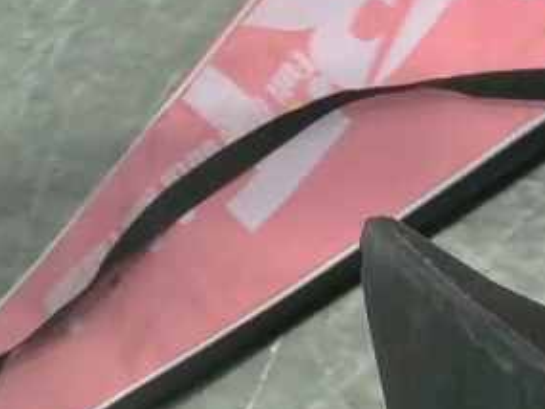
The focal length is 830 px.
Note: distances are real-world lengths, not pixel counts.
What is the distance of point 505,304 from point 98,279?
0.419 metres

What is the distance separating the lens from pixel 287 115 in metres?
0.457

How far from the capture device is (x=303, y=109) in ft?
1.490

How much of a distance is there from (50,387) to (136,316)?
7.1 centimetres

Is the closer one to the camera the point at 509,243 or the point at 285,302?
the point at 509,243

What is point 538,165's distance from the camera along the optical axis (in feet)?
1.364

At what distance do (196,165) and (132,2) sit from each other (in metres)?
0.159

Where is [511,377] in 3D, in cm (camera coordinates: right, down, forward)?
(2.3, 1.7, 8.6)

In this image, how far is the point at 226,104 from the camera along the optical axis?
494mm

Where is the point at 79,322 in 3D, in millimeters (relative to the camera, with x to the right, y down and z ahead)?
(-119, 71, 505)

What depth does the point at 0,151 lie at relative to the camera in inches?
23.50

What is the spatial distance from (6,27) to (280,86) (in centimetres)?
27.2

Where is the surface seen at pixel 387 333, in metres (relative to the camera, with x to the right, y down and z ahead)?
(0.017, 0.020, 0.135)

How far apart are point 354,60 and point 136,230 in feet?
0.526

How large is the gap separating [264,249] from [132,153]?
4.49 inches

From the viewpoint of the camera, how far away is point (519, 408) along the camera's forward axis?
0.085m

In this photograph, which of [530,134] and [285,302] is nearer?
[530,134]

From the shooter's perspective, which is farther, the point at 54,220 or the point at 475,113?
the point at 54,220

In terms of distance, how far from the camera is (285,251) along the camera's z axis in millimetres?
454

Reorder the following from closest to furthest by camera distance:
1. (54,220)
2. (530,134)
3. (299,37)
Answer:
(530,134) → (299,37) → (54,220)

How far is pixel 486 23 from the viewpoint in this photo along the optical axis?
0.433 m

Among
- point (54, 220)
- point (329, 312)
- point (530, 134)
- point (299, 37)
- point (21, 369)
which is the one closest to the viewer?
point (530, 134)

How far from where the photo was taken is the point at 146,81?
0.547m
